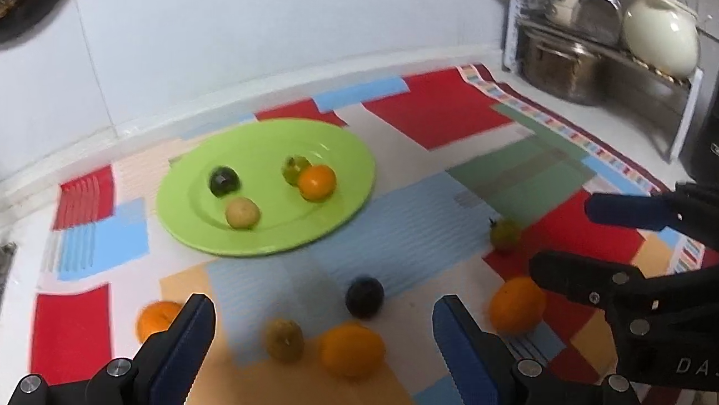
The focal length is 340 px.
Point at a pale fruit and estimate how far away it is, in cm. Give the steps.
Position in the image: (242, 213)
Edges: (224, 212), (260, 213)
Span in the image = sqrt((260 - 224)**2 + (213 - 212)**2) = 36 px
True span ~ 3.1 cm
Depth = focal length * true span / span in the image = 340 * 3.1 / 36 = 29.3 cm
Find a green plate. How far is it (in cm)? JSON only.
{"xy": [328, 143], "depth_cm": 36.9}
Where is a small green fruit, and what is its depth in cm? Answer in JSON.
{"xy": [293, 167], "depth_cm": 31.4}
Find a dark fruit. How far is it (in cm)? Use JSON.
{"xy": [224, 181], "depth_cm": 31.4}
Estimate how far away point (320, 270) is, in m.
0.255
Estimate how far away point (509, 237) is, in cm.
23.8
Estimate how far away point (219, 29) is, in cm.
37.0
